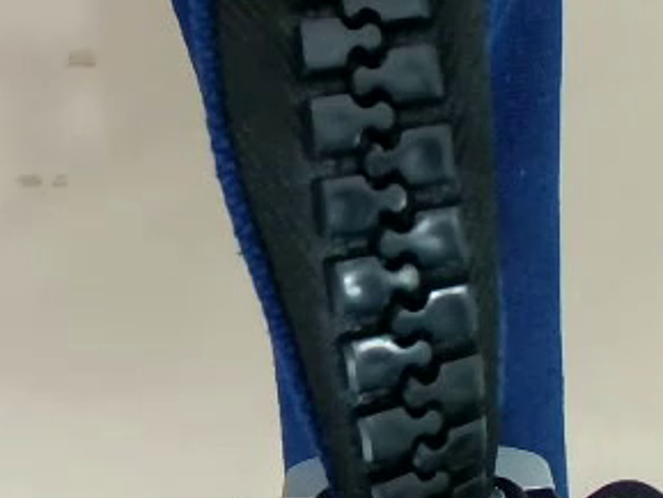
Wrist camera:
Tell me how far into the scene the pouch at <524, 37> sits, measured from the camera. Give it in centimetres. 12.3
Checking: how far is the spot at <53, 414> from my camera right now (centimetres)? 40.0
Can you tell how far the spot at <21, 235> is from the camera (centimetres)? 36.1
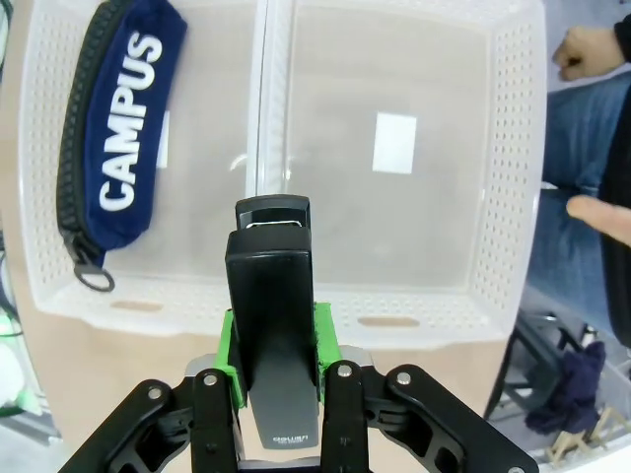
Tell me how far into the scene the navy pouch at <113, 148> sits, measured from the camera. Give it in centimetres. 25.6
Checking: how far is the spot at <382, 58> from my camera right now (centimetres)? 27.9
Can you tell how far the spot at <512, 307> is from the camera (centimetres)? 26.4
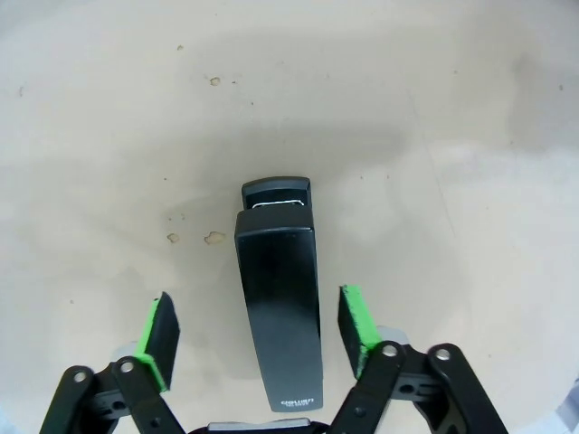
Tell me how far into the scene the small black desk stapler at <276, 298> sits, measured from the camera. Give it in centimetres. 11.7
Checking: how far is the spot at <413, 246> from my camera right now (centimetres)? 16.7
Can you tell how far the spot at <156, 46> is from the camera (centimetres)? 13.9
